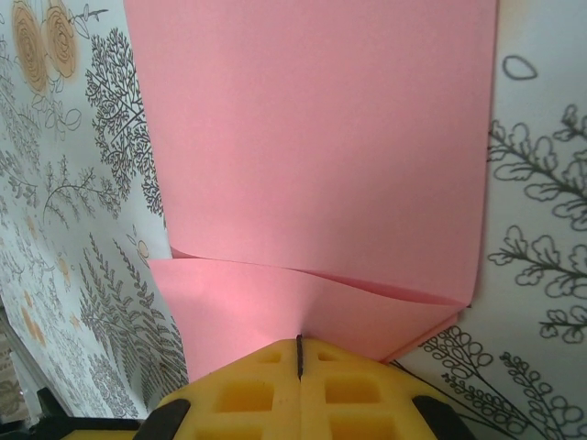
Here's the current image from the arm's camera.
1. To get my fingers lined up with the printed orange rose at (25, 27), which way and how far do I move sideways? (Unit: mm) A rough figure will do. Just the number. Use signs: + is right.
-126
2. To get the tool pointing straight at the pink paper at (233, 309), which way do I go and by how much? (Unit: mm) A rough figure will do. Just the number. Positive means right and down.
-20, 0
3. What's the forward offset of the pink paper at (233, 309) from the fingertips along the tool axis? (Unit: mm) A rough figure will do. Just the number.
19
4. For the gripper to line up with the printed orange rose at (25, 27), what vertical move in the gripper's own frame is needed? (Unit: mm) A rough figure will do. Just the number. Count down as positive.
-83
